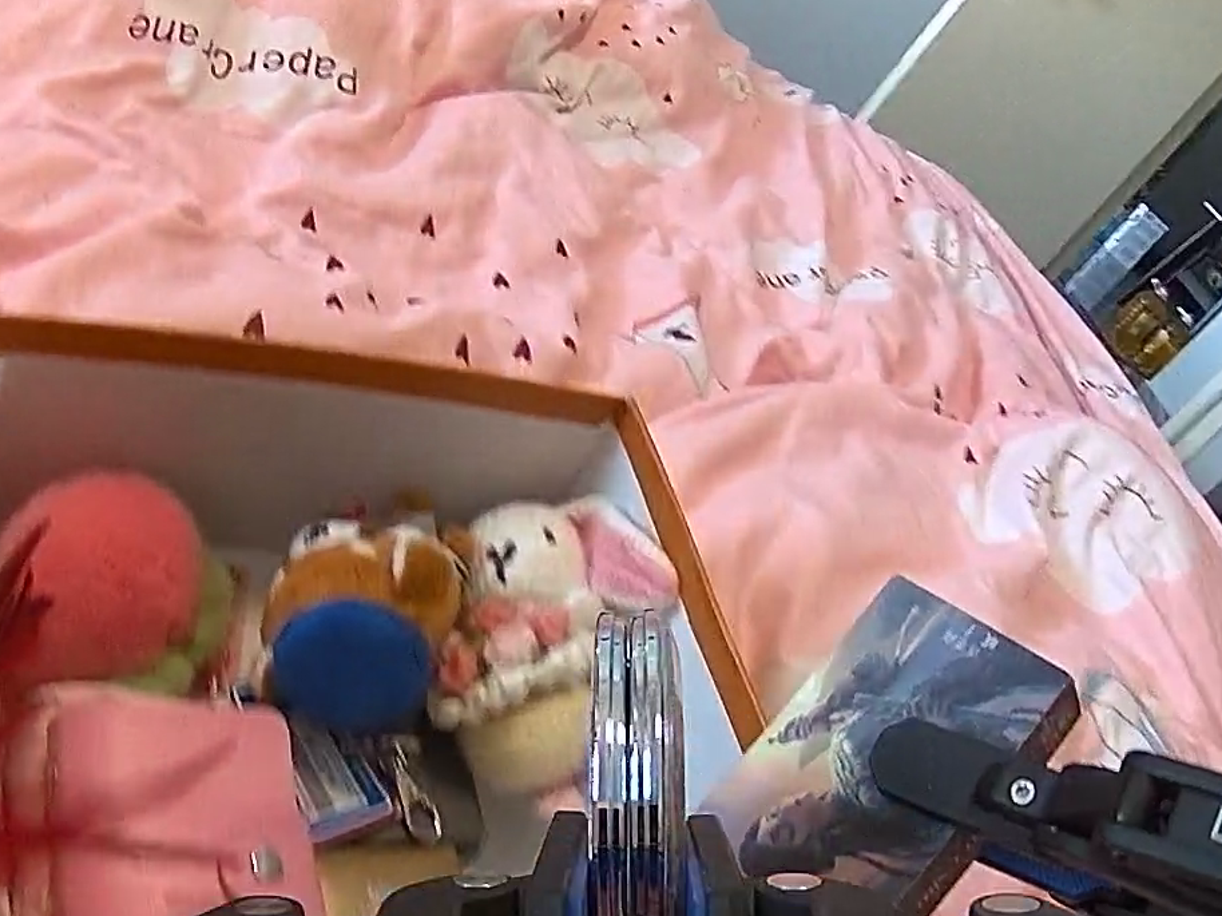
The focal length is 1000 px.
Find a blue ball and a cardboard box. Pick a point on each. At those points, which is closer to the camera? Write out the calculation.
Blue ball: pixel (352, 665), depth ≈ 29.4 cm
Cardboard box: pixel (262, 435), depth ≈ 33.8 cm
Depths: 29.4 < 33.8
Closer to the camera: blue ball
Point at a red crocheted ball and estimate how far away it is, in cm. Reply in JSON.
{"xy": [120, 556], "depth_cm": 29.4}
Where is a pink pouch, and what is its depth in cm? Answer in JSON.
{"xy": [173, 792], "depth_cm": 26.3}
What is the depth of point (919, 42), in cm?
197.8
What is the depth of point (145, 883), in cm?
24.4
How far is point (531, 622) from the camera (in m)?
0.347
